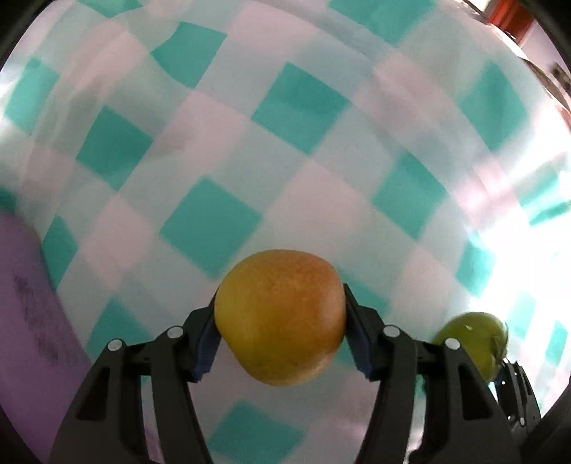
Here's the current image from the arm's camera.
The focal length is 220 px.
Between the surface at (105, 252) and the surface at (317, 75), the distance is 19.1 centimetres.
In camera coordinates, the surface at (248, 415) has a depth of 10.1 centimetres.
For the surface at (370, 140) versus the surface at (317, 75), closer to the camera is the surface at (317, 75).
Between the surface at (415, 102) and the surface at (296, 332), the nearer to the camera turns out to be the surface at (296, 332).
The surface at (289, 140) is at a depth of 14.5 centimetres.
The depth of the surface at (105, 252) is 11.8 centimetres.
